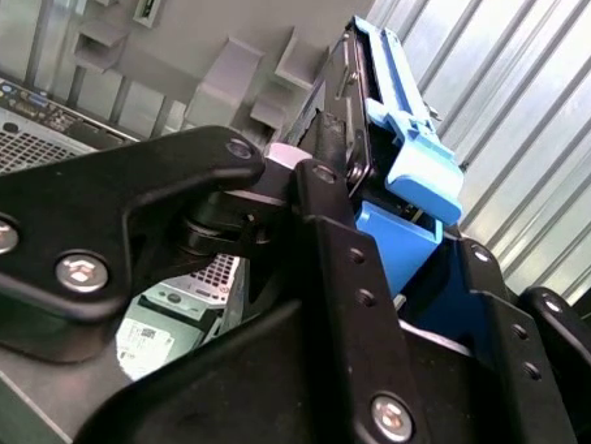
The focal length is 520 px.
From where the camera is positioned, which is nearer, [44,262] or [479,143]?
[44,262]

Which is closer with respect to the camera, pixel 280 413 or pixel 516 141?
pixel 280 413

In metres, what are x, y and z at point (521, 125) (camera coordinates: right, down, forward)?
(0.211, -0.090, 0.464)

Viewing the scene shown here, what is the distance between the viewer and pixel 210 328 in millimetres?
399

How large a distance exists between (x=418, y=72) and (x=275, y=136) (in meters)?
0.14

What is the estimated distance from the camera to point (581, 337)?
0.10 metres

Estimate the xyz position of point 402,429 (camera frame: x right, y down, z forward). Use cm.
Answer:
(1.3, 2.5, 6.3)

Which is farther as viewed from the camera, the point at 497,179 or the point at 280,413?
the point at 497,179

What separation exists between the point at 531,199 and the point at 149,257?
0.49m

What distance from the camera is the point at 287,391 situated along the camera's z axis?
69 millimetres

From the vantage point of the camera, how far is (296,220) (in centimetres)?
10.3

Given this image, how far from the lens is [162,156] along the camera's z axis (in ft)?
0.32

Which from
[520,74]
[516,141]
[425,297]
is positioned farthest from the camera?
[516,141]

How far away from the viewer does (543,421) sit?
75 mm

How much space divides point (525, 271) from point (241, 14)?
1.302ft

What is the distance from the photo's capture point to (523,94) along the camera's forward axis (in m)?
0.45

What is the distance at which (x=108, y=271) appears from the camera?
0.07m

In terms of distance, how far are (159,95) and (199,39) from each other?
69 mm

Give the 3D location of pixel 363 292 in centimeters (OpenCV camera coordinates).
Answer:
(1.1, 1.1, 8.2)

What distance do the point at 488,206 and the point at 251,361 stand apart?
488 mm

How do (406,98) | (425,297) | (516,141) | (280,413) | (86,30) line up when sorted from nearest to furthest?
(280,413), (425,297), (406,98), (86,30), (516,141)

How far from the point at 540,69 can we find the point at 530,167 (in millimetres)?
97

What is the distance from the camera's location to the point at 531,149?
1.563ft
